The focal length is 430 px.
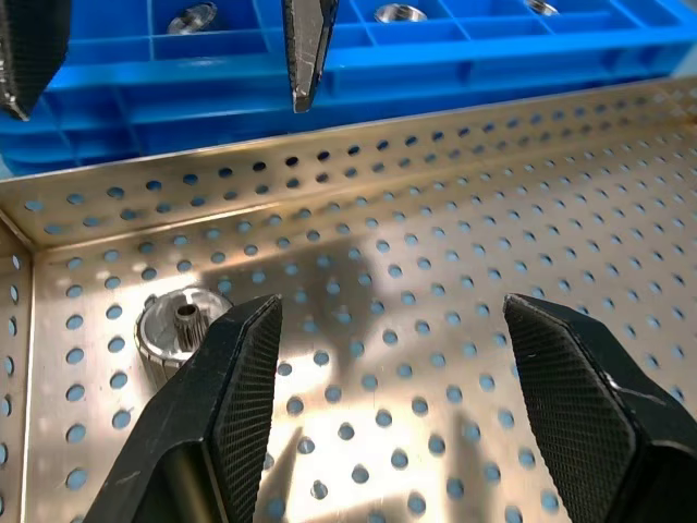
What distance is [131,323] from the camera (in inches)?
6.75

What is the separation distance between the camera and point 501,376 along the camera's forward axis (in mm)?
173

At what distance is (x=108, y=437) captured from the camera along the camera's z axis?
0.147 m

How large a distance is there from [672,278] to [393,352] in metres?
0.149

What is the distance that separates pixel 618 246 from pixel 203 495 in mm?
228

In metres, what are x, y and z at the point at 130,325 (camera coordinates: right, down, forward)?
(-0.086, 0.025, 0.171)

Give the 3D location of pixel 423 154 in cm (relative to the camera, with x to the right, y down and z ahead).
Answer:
(4.1, -5.6, 22.1)

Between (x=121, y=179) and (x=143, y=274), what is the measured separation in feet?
0.135

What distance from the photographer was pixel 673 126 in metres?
0.281

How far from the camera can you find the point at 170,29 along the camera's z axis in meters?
0.236

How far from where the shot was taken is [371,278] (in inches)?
7.64

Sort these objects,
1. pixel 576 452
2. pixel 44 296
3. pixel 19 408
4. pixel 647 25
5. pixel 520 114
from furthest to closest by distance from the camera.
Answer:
pixel 647 25 → pixel 520 114 → pixel 44 296 → pixel 19 408 → pixel 576 452

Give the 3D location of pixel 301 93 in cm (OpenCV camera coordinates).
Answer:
(-0.9, -3.6, 9.2)

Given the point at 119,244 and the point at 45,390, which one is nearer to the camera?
the point at 45,390

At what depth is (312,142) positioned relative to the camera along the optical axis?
19.0 cm

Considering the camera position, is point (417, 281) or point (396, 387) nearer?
point (396, 387)

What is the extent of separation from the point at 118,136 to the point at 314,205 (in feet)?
0.304

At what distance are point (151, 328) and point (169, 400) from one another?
0.283 ft

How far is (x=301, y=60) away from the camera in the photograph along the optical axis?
0.091m

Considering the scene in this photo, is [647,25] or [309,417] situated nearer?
[309,417]

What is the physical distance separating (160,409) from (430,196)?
0.614 feet

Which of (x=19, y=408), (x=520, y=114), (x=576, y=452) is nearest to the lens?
(x=576, y=452)

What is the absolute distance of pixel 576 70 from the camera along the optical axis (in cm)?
22.7
